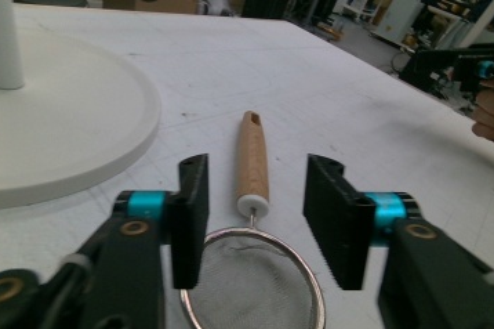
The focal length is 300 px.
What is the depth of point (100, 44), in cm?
32.3
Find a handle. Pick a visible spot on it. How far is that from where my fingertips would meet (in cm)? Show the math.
Where the fingertips would meet: pixel (254, 185), depth ≈ 11.4 cm
Handle: pixel (251, 172), depth ≈ 20.1 cm
Ahead = object depth − fingertip depth = 20.1 − 11.4 = 8.7 cm
Right of the fingertips ≈ 0.6 cm
Down from the fingertips ≈ -0.3 cm
Distance = √(ahead² + right² + down²) = √(8.7² + 0.6² + (-0.3)²) = 8.7 cm
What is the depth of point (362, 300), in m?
0.170
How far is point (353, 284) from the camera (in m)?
0.084
